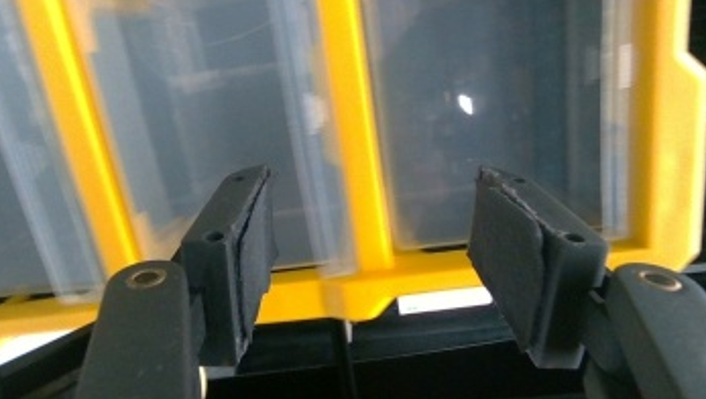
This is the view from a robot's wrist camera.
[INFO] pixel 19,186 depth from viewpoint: 15 cm
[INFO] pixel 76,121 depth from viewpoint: 15 cm
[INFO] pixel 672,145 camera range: 14 cm
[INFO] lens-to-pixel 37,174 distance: 15 cm
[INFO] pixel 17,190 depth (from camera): 15 cm
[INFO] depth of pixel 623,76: 14 cm
